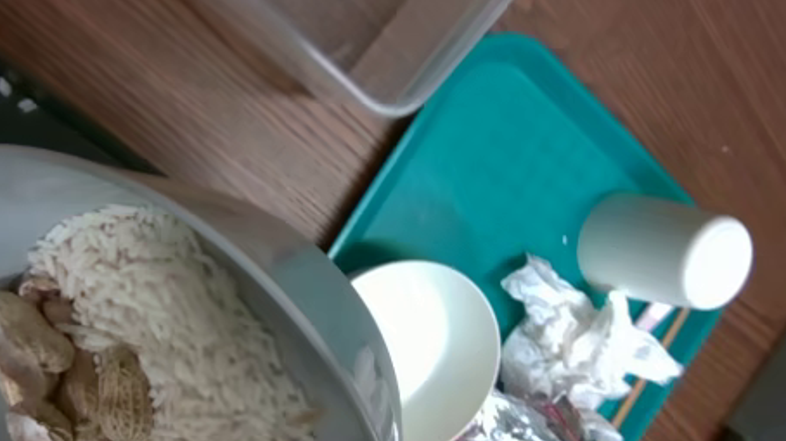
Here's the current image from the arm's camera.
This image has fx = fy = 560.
Input: With columns numbered from the right edge, is the column shift that would bring the white cup to the centre positive or negative?
Output: positive
Input: If this image were projected onto a see-through screen, is the white cup on the left or right for viewers behind the screen?
Output: left
Input: Would turning the camera right reduce the error in centring the teal tray at (x=513, y=151)?
Output: yes
